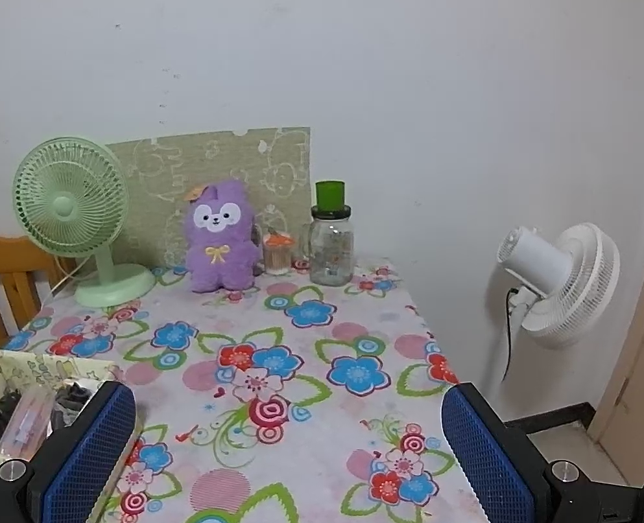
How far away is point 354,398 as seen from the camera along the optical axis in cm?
45.1

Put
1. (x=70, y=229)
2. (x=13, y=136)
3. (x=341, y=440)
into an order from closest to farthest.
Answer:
1. (x=341, y=440)
2. (x=70, y=229)
3. (x=13, y=136)

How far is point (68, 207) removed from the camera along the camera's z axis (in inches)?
21.41

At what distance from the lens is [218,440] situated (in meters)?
0.384

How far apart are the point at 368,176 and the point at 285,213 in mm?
191

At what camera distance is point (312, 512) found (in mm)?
303

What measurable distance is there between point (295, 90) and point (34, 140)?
0.591 metres

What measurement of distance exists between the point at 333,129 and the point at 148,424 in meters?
0.631

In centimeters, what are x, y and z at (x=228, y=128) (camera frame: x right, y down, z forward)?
(-18.3, -26.8, 75.5)

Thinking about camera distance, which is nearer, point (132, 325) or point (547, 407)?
point (132, 325)

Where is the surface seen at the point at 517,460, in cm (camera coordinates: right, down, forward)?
(4.4, 4.3, 7.3)

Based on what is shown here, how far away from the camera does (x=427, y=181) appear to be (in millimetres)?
836

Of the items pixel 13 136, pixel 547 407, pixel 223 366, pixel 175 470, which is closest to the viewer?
pixel 175 470

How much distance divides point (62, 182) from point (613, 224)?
1310mm

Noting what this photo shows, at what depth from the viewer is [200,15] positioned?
0.657 meters

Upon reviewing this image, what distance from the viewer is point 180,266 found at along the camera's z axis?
0.836m

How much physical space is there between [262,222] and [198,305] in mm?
244

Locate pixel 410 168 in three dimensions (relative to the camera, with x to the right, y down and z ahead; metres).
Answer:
(0.189, -0.198, 0.822)

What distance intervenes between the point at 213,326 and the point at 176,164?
36.9cm

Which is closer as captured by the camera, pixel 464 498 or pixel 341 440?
pixel 464 498

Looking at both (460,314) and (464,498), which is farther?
(460,314)

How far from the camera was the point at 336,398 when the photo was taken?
17.71 inches

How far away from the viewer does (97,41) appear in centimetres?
64.1
